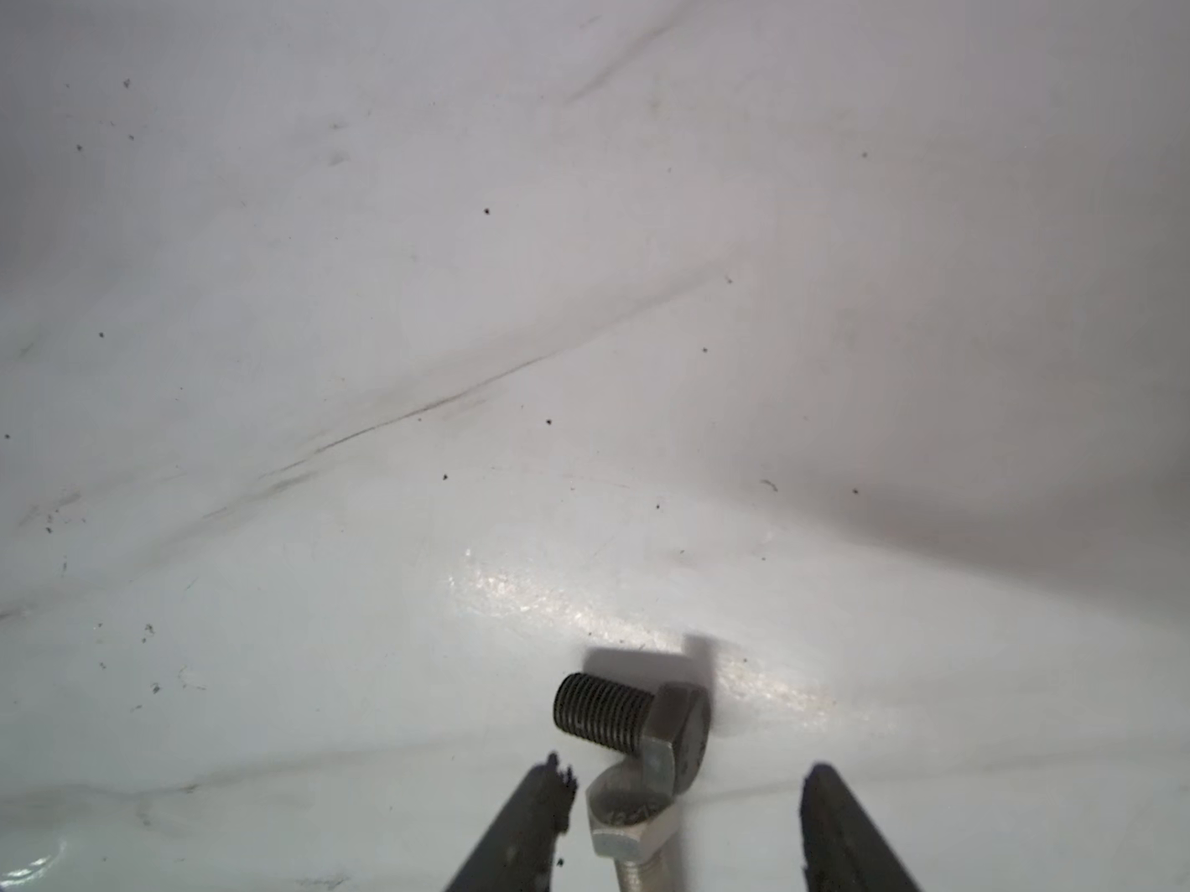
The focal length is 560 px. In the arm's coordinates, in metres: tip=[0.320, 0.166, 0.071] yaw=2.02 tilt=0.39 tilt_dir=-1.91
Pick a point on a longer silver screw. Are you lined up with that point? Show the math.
Longer silver screw: pixel (641, 863)
Where the gripper would land: (732, 638)
Gap right in the image ≈ -0.019 m
Gap up in the image ≈ -0.051 m
Image right, in the arm's axes = (cos(yaw), sin(yaw)) = (cos(2.02), sin(2.02)) = (-0.434, 0.901)
Image up, in the arm's axes = (-sin(yaw), cos(yaw)) = (-0.901, -0.434)
Move = gap right * image right + gap up * image up = -0.019 * (-0.434, 0.901) + (-0.051) * (-0.901, -0.434) = (0.054, 0.005) m
Target = tip + move = (0.320, 0.166) + (0.054, 0.005) = (0.374, 0.171) m
Length of the move = sqrt(0.054^2 + 0.005^2) = 0.054 m
Lined up (within 0.02 m)? 0.054 >= 0.02, so no
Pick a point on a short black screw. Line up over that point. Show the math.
Short black screw: pixel (631, 723)
Where the gripper would land: (732, 638)
Gap right in the image ≈ -0.023 m
Gap up in the image ≈ -0.018 m
Image right, in the arm's axes = (cos(yaw), sin(yaw)) = (cos(2.02), sin(2.02)) = (-0.434, 0.901)
Image up, in the arm's axes = (-sin(yaw), cos(yaw)) = (-0.901, -0.434)
Move = gap right * image right + gap up * image up = -0.023 * (-0.434, 0.901) + (-0.018) * (-0.901, -0.434) = (0.026, -0.013) m
Target = tip + move = (0.320, 0.166) + (0.026, -0.013) = (0.346, 0.153) m
Length of the move = sqrt(0.026^2 + (-0.013)^2) = 0.029 m
Already lined up (within 0.02 m)? 0.029 >= 0.02, so no
